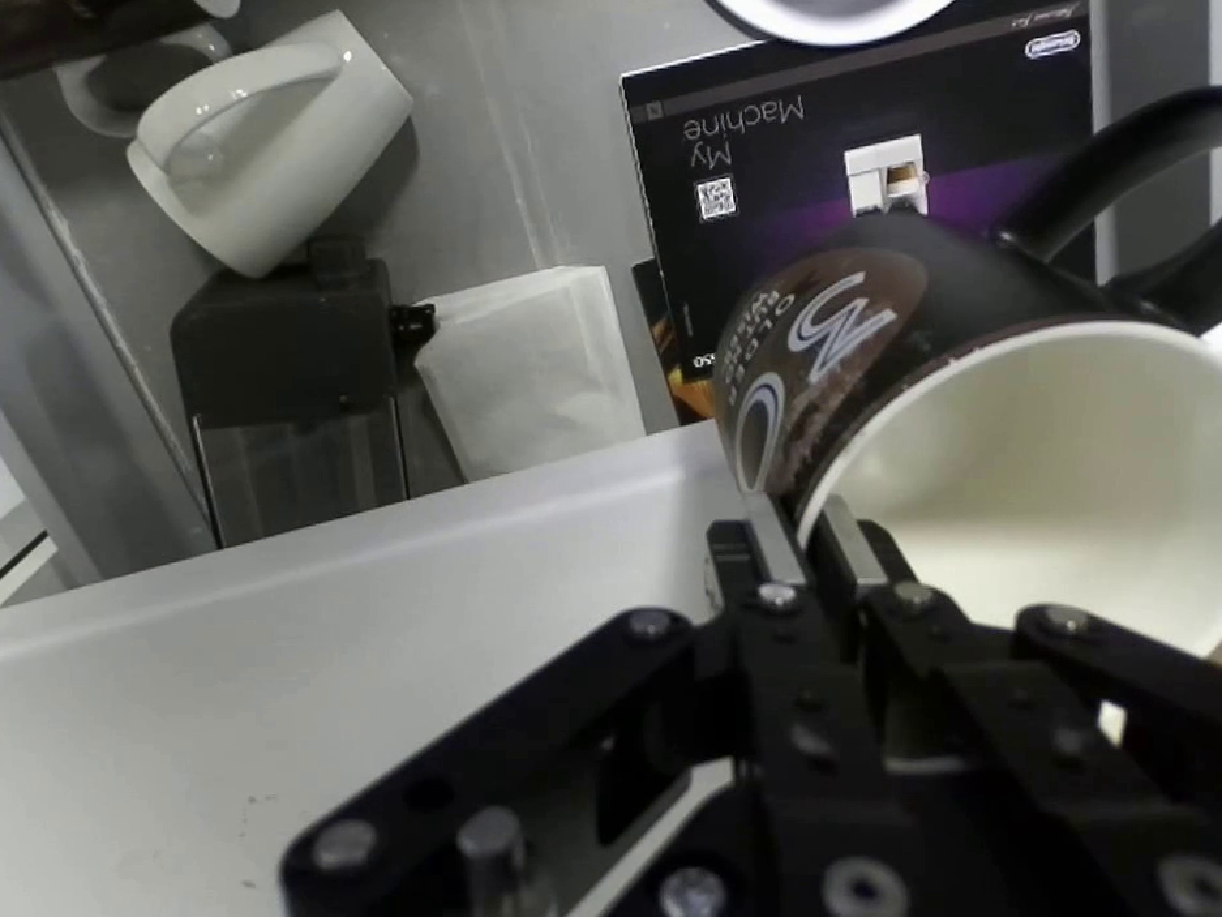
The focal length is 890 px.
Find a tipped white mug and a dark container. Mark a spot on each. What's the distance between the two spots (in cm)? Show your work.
Tipped white mug: at (279, 161), depth ≈ 35.4 cm
Dark container: at (286, 338), depth ≈ 36.9 cm
Difference across the image ≈ 6.9 cm
Depth difference = 36.9 − 35.4 = 1.5 cm
Straight-line distance = √(difference across the image² + depth difference²) = √(6.9² + 1.5²) = 7.1 cm
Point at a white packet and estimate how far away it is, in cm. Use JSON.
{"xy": [534, 368], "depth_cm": 42.9}
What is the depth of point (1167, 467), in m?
0.18
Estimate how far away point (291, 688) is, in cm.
29.4
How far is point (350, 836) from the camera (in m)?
0.08
